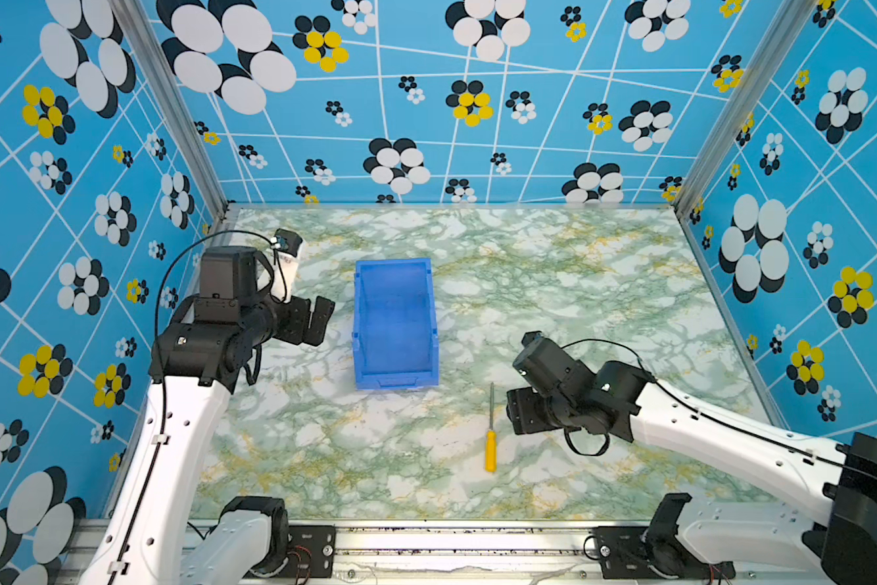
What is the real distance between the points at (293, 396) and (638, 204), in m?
0.959
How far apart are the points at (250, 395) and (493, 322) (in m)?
0.501
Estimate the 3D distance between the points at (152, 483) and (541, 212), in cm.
100.7
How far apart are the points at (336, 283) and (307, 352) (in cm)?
17.6
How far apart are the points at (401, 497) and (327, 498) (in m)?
0.122
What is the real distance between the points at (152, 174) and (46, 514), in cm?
62.1
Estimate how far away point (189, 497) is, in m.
0.438
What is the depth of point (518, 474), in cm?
82.6
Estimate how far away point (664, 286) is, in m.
1.067
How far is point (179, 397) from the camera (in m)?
0.454
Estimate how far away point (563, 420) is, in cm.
65.5
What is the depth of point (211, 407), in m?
0.463
